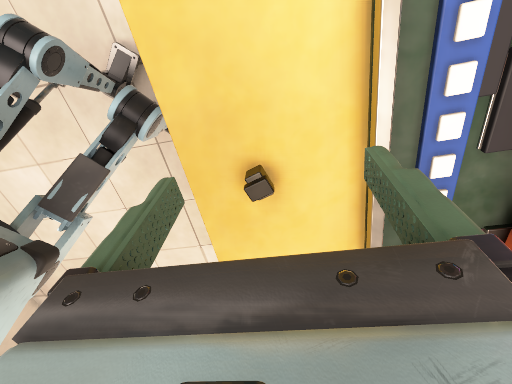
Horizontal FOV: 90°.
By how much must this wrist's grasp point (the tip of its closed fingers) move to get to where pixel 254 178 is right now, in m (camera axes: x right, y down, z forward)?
(-0.008, -0.006, 0.116)

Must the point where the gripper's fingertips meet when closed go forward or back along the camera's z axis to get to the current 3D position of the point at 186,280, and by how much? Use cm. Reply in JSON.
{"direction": "back", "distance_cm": 8.7}

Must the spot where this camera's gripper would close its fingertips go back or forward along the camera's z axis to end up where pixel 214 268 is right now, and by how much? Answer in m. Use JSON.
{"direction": "back", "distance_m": 0.085}

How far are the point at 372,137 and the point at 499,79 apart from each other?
0.339ft

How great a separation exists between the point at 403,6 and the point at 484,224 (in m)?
0.256

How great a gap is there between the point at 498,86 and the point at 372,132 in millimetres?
104

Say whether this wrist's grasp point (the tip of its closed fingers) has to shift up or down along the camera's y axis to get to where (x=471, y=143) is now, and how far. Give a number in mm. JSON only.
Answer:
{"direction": "up", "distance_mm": 38}

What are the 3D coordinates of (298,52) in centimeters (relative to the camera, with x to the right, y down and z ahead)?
(3.7, -12.2, 22.2)

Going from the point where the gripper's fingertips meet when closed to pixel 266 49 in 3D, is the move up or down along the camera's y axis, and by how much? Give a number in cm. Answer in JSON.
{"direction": "up", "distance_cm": 11.6}

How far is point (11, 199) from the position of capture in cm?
129.8

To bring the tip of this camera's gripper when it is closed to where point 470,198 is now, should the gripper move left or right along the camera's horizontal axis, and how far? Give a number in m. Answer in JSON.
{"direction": "right", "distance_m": 0.227}

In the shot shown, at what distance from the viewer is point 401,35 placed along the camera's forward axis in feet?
0.657

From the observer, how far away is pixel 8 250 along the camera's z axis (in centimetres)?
34.8

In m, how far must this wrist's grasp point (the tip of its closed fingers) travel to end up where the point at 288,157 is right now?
0.129

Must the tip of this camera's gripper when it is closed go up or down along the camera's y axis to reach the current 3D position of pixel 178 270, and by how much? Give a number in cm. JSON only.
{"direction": "down", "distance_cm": 3.0}

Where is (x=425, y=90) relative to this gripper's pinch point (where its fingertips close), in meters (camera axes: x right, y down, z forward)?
(0.141, -0.079, 0.069)

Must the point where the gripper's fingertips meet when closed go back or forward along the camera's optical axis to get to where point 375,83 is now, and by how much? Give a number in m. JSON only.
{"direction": "forward", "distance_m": 0.059}

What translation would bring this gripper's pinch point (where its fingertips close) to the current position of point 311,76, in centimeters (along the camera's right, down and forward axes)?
(4.4, -9.6, 7.9)

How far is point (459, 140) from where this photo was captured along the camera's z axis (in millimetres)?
235

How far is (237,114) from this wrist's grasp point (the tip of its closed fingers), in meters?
0.125
